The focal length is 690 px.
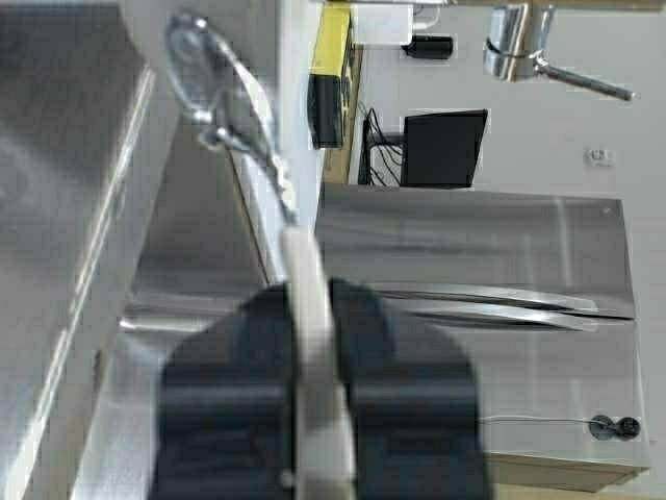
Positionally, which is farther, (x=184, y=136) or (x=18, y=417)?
(x=184, y=136)

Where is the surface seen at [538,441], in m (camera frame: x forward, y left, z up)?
(2.144, -0.637, -0.531)

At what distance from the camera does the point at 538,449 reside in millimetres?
2127

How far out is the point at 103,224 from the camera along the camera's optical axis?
13.07 inches

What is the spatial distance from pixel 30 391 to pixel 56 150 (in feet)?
0.421

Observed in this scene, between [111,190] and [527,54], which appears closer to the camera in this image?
[111,190]

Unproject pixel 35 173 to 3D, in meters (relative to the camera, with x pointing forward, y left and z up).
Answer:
(0.342, 0.147, 0.048)

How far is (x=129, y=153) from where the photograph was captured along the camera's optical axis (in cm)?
35.1

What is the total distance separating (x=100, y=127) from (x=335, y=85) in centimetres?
52.4

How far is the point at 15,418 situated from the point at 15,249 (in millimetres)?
82

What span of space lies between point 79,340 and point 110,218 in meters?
0.063

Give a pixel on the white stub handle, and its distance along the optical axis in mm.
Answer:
[310, 345], 117 mm

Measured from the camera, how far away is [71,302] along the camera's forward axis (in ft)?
1.016

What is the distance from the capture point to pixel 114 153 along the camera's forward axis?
1.149 feet

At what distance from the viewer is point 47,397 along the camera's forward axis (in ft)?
0.944

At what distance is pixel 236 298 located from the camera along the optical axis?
679mm

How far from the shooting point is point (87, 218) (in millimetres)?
331
